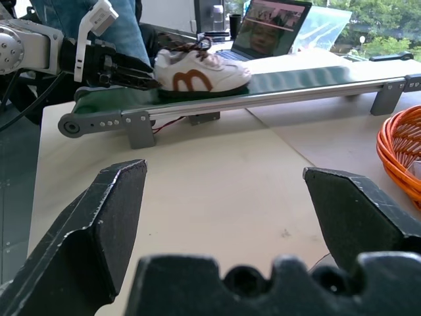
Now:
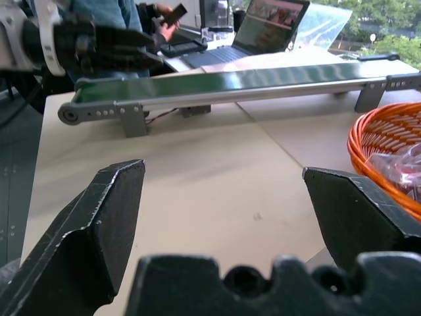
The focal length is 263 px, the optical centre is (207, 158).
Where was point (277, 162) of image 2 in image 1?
[297, 171]
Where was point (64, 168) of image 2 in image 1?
[66, 185]
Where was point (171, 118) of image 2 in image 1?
[178, 127]
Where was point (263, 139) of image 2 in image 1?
[278, 146]
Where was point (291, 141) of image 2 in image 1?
[309, 148]
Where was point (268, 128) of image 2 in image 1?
[282, 134]
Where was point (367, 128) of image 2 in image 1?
[395, 131]
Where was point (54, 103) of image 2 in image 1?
[53, 113]
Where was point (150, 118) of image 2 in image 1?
[156, 127]
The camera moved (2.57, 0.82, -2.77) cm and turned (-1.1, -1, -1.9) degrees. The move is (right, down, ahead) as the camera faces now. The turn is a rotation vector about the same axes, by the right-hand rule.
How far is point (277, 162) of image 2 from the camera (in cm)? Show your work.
Match in image 1: (297, 171)
Lens distortion: small
Without the rotation = (297, 171) rotated by (1.1, 1, 1.9) degrees = (302, 169)
Disparity in x = 302 - 277 = 25 px
Pixels from centre = 302 - 207 = 95 px
Depth = (focal length * move right - pixels from centre * move ahead) / disparity = (263 * 2.57 - 95 * (-2.77)) / 25 = (675.91 - (-263.15)) / 25 = 939.06 / 25 = 37.6 cm
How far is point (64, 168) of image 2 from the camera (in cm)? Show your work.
Match in image 1: (66, 185)
Lens distortion: small
Without the rotation = (66, 185) rotated by (1.1, 1, 1.9) degrees = (71, 175)
Disparity in x = 71 - 64 = 7 px, too small to triangulate
Depth ~ 38.1 cm
